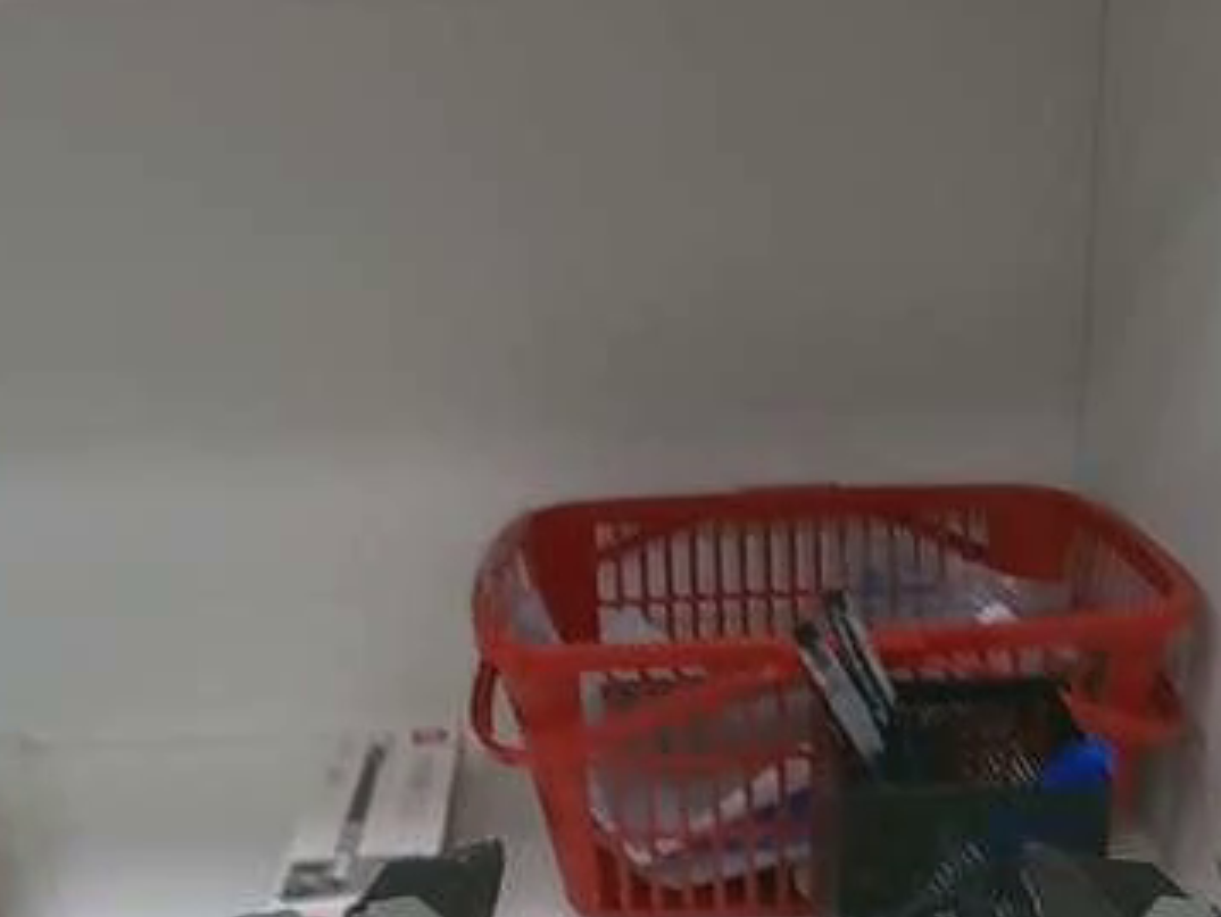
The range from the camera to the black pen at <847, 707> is 15.7 inches.
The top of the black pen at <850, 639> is 5.2 inches above the shelf.
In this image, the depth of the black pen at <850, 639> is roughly 15.6 inches.
